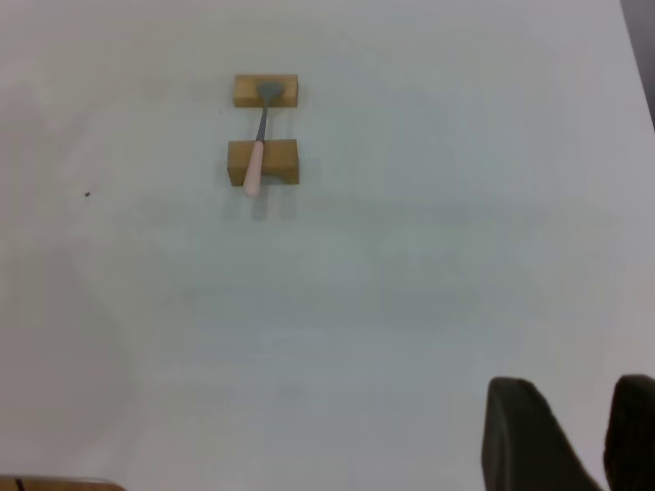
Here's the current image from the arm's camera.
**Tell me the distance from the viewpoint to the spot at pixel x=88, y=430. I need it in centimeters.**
45 centimeters

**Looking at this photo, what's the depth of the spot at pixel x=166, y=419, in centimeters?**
46 centimeters

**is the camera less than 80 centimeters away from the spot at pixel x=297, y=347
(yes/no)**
Yes

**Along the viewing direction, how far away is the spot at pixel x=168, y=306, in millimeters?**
499 millimeters

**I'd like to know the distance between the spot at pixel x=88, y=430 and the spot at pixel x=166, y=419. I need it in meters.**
0.06 meters

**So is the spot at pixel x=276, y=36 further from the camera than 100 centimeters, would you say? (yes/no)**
No

